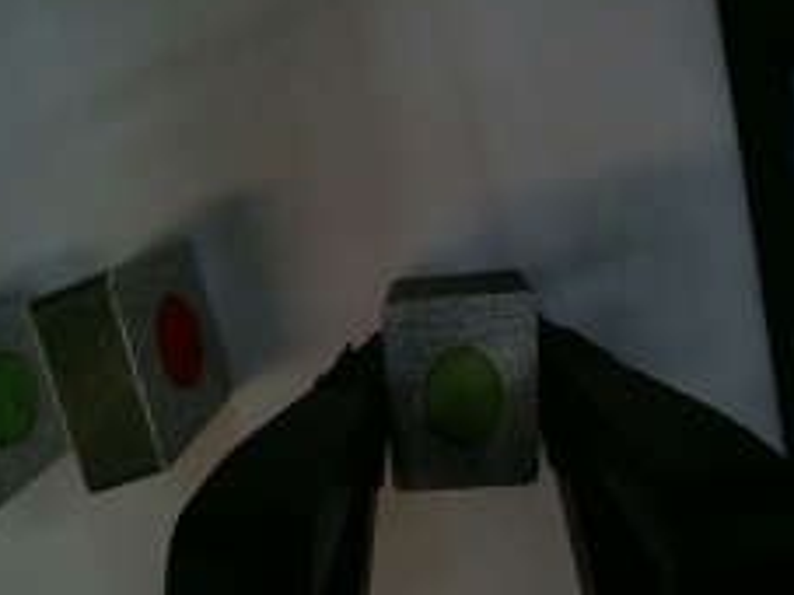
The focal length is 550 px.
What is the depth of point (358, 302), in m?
0.148
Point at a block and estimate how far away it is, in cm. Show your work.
Position in the image: (459, 351)
Edges: (389, 386), (536, 376)
Size in pixels = sqrt((536 - 389)^2 + (386 - 376)^2) = 147 px
Physical size ≈ 3.3 cm
Distance = focal length * physical size / size in pixels = 550 * 3.3 / 147 = 12.3 cm
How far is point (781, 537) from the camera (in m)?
0.071
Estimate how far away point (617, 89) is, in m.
0.135
